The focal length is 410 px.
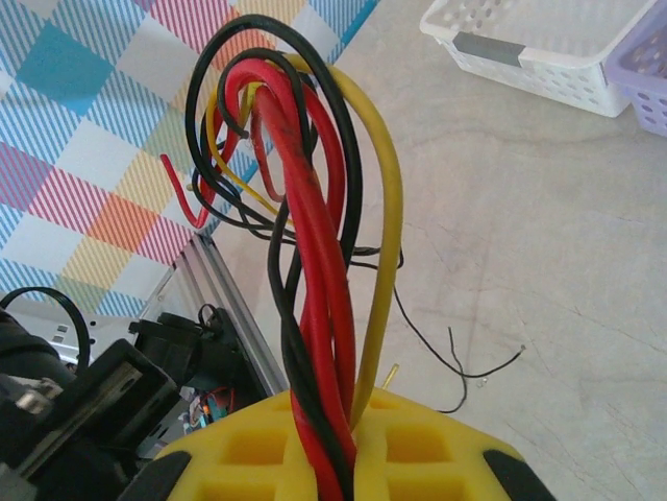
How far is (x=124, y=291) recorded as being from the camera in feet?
2.508

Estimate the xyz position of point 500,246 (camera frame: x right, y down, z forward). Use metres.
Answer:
(0.154, -0.005, 0.365)

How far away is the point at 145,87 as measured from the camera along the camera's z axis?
0.610 m

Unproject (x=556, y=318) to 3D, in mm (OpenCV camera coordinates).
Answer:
(176, 52, 314)

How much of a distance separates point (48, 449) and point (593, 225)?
365 mm

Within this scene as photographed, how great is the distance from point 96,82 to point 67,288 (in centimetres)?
35.3

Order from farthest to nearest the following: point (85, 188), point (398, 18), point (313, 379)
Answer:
point (85, 188)
point (398, 18)
point (313, 379)

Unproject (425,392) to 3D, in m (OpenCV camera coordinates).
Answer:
(0.086, 0.125, 0.361)

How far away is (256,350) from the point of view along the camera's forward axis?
52.7 cm

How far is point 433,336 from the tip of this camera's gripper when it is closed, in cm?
30.2

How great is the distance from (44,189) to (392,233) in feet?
2.312

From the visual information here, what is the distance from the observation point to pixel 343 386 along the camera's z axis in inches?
2.64

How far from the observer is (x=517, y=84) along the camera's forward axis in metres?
0.398

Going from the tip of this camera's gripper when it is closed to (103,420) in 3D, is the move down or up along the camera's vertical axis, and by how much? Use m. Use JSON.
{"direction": "down", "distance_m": 0.025}

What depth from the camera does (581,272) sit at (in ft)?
1.031

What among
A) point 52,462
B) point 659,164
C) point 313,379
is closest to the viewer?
point 313,379

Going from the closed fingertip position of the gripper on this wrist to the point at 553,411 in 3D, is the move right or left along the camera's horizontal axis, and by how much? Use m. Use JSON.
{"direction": "right", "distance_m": 0.161}

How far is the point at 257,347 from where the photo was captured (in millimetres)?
534

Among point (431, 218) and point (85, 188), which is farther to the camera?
point (85, 188)

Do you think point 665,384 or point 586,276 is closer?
point 665,384

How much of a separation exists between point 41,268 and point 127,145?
252mm

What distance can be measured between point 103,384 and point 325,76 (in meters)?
0.128

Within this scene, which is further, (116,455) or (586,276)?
(586,276)

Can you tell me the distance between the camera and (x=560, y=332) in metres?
0.308

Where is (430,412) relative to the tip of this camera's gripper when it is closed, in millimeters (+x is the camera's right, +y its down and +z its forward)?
(18, -5, -16)

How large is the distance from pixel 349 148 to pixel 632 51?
1.009 feet

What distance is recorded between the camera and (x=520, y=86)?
397 millimetres
